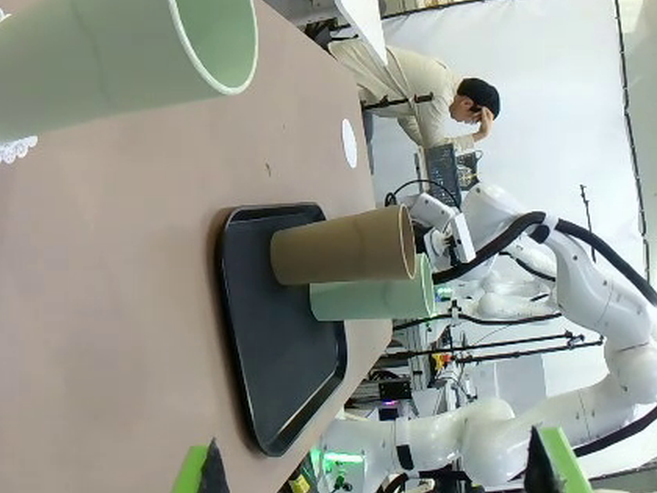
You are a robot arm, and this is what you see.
What is the distance between the camera and the tray at x=277, y=357? Use a full sentence. The range from the camera to the tray at x=277, y=357 is 24.8 in.
The brown cup at x=340, y=248: less than 10 in from camera? Write 1 for yes and 0 for no. 0
Check whether the distance from the camera to point x=287, y=102 exceeds 60 in. Write 1 for yes and 0 for no. 0
What distance separates point x=133, y=401 from the camera? Use a full sentence. Point x=133, y=401 is at a depth of 15.2 in.
Check whether the distance from the camera to point x=243, y=11 exceeds 30 in. Write 1 for yes and 0 for no. 0
